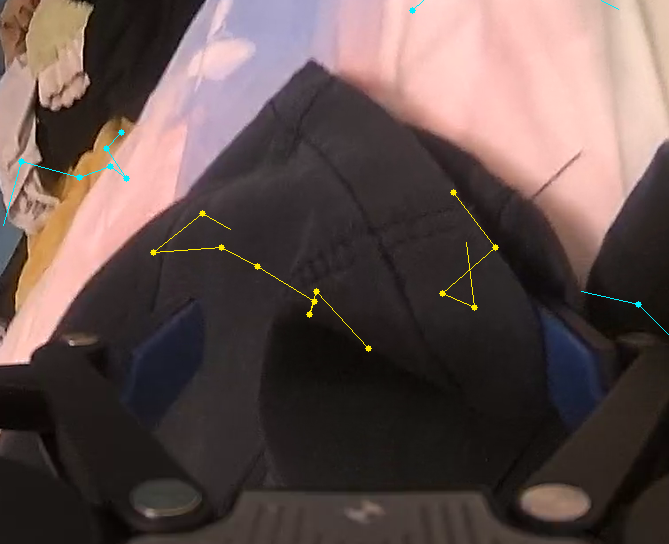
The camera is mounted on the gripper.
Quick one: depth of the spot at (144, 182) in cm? The depth is 37.1 cm.
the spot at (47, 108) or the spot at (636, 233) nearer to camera The spot at (636, 233) is closer.
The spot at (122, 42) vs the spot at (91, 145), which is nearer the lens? The spot at (122, 42) is nearer.
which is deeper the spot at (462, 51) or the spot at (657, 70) It would be the spot at (462, 51).
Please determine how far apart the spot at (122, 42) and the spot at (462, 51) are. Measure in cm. Roughly 69.9 cm.
